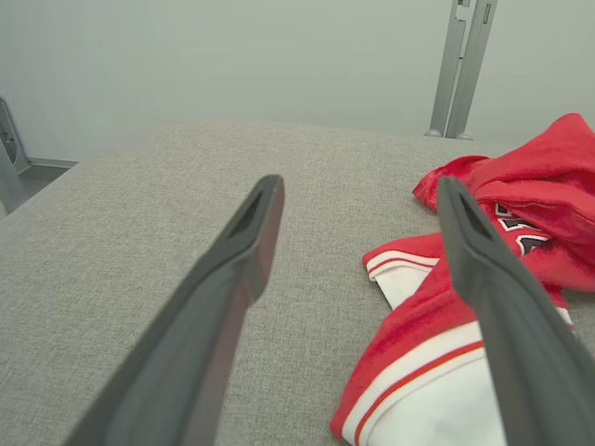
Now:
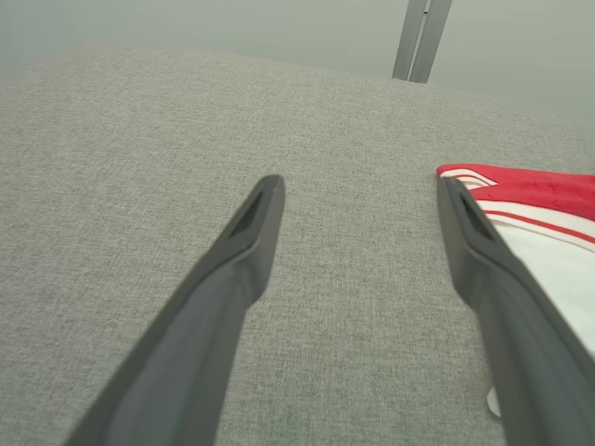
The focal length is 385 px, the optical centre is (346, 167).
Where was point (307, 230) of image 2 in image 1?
[367, 286]
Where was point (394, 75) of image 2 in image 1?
[432, 126]
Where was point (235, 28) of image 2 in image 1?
[284, 93]
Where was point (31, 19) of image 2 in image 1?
[110, 95]
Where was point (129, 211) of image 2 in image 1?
hidden
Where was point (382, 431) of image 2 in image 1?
out of view
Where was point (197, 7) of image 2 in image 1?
[251, 77]
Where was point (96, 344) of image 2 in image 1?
hidden
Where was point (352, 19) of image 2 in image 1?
[390, 78]
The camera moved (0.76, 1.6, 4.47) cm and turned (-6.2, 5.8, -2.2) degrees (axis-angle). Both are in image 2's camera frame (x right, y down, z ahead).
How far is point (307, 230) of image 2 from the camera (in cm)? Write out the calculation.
In image 1: (367, 286)
Lens distortion: small
Corrected for the turn = (367, 286) rotated by (6.2, -5.8, 2.2) degrees = (324, 242)
Parallax in x = 324 - 307 = 17 px
Pixels from centre = 324 - 346 = -22 px
Depth = (focal length · move right - pixels from centre · move ahead) / parallax = (385 · 0.76 - (-22) · 4.47) / 17 = (292.6 - (-98.34)) / 17 = 390.94 / 17 = 23.0 cm
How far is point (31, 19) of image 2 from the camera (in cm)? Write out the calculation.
In image 1: (110, 95)
Lens distortion: too large to triangulate
Depth ≈ 71.5 cm
